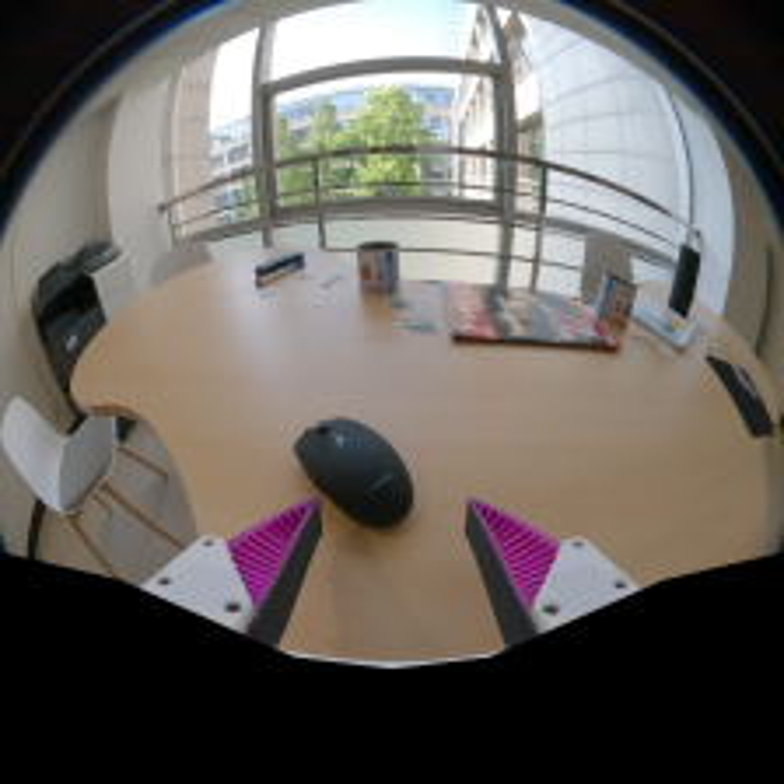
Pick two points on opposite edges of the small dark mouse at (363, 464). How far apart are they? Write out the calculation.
Real size ≈ 5.8 cm
Opposite edges: (330, 498), (387, 441)
Apparent size = √((387 - 330)² + (498 - 441)²) = 81 px
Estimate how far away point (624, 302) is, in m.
0.397
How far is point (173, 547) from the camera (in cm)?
88.1
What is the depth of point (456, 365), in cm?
34.7
